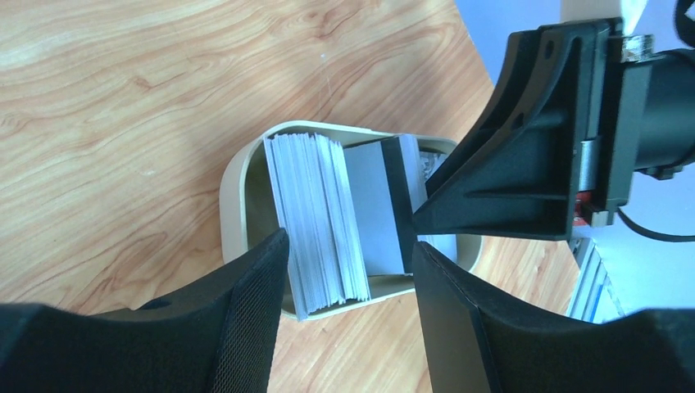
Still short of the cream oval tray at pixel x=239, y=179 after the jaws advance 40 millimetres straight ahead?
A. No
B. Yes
A.
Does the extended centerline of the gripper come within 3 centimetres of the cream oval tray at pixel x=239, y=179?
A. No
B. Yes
A.
